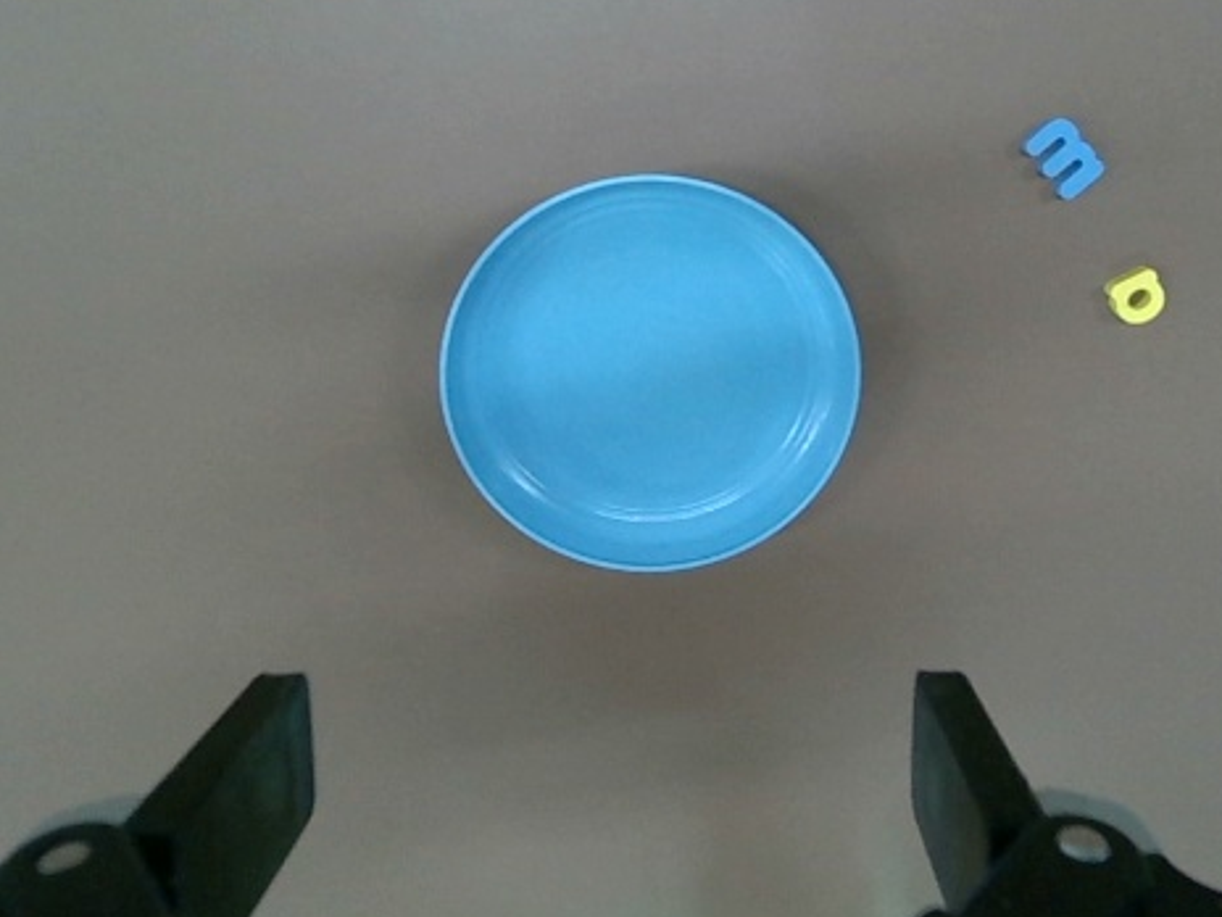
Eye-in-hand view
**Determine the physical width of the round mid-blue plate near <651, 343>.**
I'd estimate 19.6 centimeters.

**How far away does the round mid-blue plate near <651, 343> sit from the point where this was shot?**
That's 49.5 centimeters.

